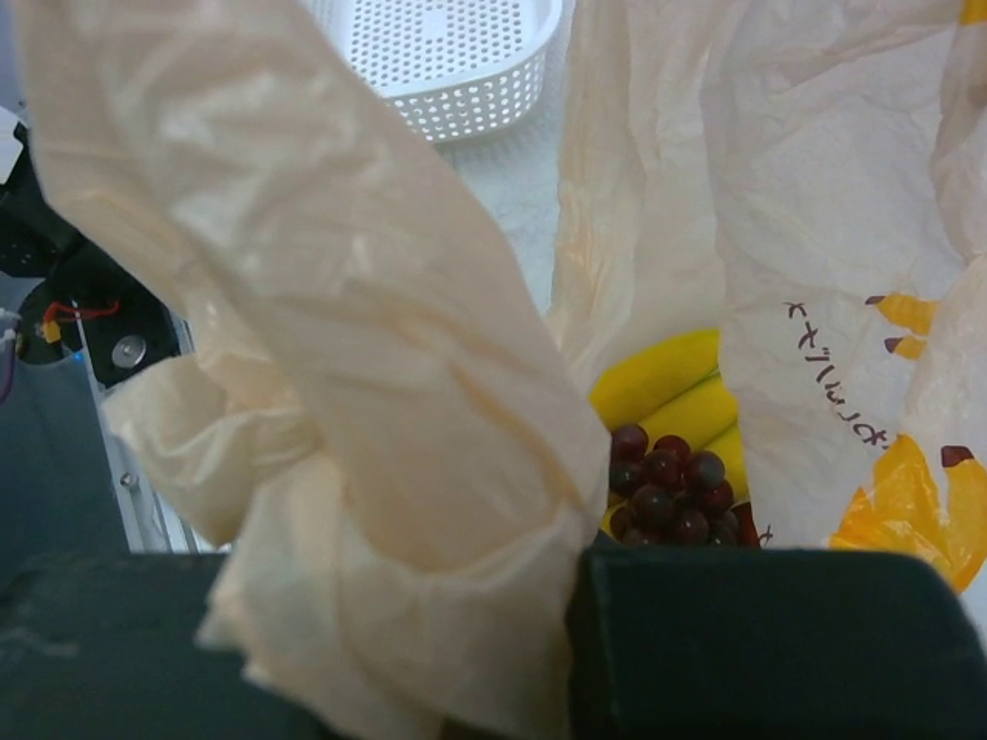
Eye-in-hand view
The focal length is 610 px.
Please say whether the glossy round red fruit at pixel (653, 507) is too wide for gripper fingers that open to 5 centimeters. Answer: no
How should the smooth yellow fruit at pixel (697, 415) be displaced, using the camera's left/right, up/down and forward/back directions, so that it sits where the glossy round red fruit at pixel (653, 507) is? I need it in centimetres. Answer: left: 4 centimeters, down: 5 centimeters, back: 5 centimeters
